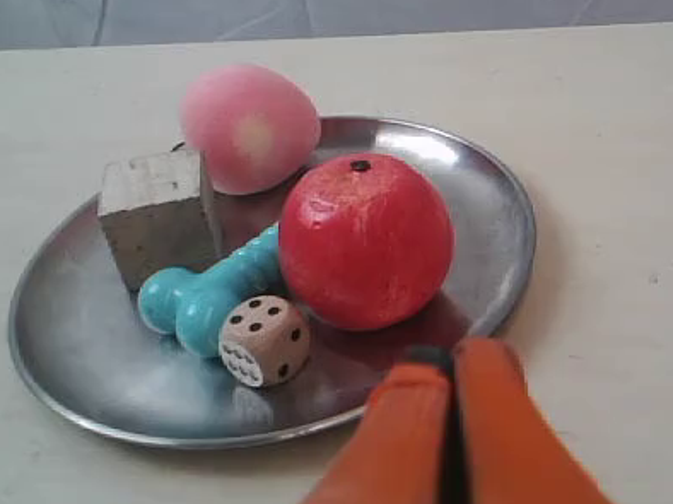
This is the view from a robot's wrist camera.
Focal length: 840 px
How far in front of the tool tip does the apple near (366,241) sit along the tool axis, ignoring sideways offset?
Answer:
around 22.2 centimeters
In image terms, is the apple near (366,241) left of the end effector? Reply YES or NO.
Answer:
YES
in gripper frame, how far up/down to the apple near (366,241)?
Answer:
7.5 centimeters down
